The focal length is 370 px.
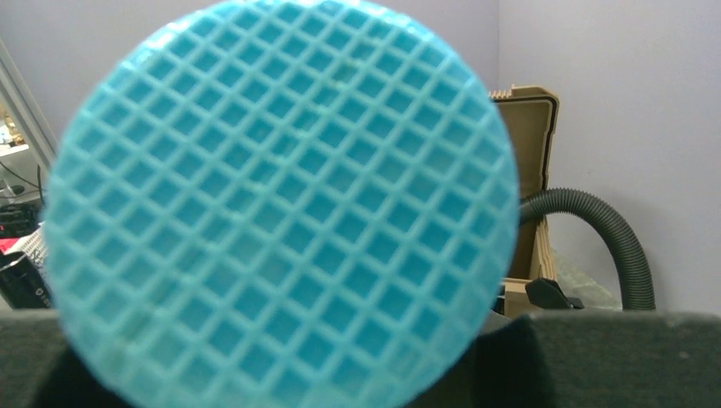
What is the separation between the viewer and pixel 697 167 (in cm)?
52.5

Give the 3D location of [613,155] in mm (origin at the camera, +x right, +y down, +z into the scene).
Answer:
(445, -84, 661)

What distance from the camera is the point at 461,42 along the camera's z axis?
892 millimetres

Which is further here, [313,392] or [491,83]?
[491,83]

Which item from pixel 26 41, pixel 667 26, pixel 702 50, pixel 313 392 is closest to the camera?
pixel 313 392

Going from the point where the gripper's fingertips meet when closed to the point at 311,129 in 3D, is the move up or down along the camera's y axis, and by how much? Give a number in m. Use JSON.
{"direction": "up", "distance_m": 0.030}

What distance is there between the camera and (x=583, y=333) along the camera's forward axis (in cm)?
5.8

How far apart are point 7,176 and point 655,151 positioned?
132.3 cm

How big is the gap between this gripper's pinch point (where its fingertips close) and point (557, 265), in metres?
0.796

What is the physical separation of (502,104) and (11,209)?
1055 millimetres

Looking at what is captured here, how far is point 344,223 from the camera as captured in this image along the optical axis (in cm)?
5.2

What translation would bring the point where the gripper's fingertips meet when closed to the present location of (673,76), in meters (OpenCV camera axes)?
(0.449, -0.201, 0.378)

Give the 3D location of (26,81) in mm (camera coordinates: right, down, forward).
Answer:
(-655, -233, 703)

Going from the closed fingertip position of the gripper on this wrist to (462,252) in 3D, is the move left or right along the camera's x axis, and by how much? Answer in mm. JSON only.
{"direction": "right", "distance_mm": 19}

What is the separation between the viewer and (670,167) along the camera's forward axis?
0.564 meters

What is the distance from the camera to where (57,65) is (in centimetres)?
70.6

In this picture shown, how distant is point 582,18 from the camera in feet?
2.157

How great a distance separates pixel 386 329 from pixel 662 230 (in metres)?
0.734

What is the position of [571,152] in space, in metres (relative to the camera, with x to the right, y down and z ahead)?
(0.424, -0.103, 0.759)

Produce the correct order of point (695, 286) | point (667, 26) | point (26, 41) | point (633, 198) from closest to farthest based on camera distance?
point (667, 26) < point (695, 286) < point (633, 198) < point (26, 41)

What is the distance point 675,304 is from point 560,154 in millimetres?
343

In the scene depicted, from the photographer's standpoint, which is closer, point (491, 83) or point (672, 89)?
point (672, 89)

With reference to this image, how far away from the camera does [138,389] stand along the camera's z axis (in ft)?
0.147

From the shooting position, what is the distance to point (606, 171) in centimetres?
68.3

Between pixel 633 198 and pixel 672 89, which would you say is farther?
pixel 633 198

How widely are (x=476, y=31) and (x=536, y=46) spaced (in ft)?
0.527
